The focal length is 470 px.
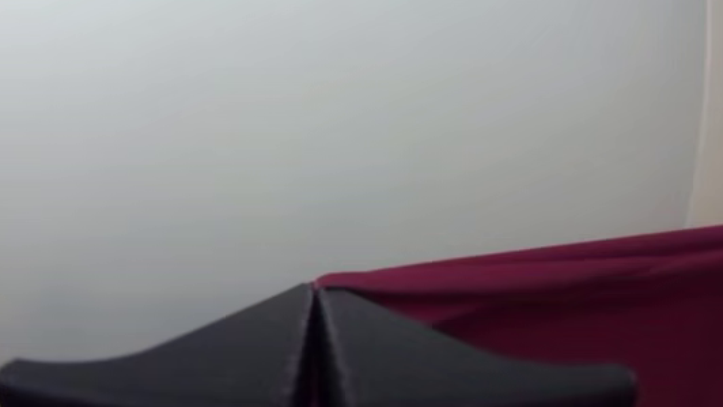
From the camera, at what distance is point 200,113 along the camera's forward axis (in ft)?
1.82

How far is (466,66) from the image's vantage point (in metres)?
0.65

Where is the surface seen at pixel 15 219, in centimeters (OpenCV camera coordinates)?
(-45.7, 2.9, 50.2)

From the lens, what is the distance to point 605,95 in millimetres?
750

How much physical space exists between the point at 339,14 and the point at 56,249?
1.621ft

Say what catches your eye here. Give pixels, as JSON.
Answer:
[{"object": "shirt", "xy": [672, 313]}]

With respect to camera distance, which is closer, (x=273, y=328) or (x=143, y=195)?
(x=273, y=328)

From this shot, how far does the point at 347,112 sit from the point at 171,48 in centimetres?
24.3

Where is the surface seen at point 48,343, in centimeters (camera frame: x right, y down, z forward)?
(-44.6, 21.3, 54.9)

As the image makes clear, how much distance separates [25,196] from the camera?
500 mm

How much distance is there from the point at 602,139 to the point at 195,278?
0.72 metres

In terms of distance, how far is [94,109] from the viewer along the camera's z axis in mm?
508

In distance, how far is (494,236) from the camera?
740 millimetres

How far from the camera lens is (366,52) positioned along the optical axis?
602mm

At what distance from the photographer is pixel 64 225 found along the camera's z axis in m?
0.53

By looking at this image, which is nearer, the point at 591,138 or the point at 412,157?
the point at 412,157

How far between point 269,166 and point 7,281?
414 millimetres

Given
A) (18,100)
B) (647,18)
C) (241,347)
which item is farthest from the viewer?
(647,18)
